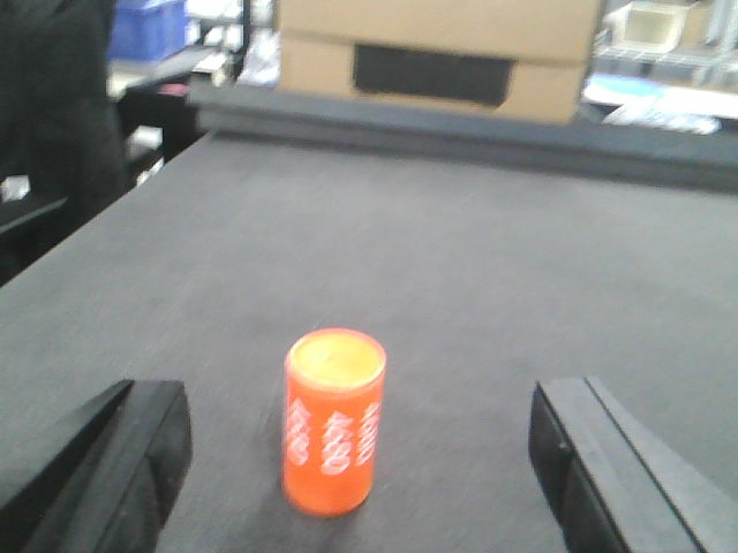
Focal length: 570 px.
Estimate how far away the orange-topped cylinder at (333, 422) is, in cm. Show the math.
Actual size ≈ 4.4 cm
Opposite edges: (283, 420), (377, 424)
Apparent size = √((377 − 283)² + (424 − 420)²) = 94 px
Depth = focal length × actual size ÷ apparent size = 570 × 4.4 ÷ 94 = 26.7 cm
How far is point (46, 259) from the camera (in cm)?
49.4
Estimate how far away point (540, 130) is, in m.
0.838
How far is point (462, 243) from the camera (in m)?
0.600
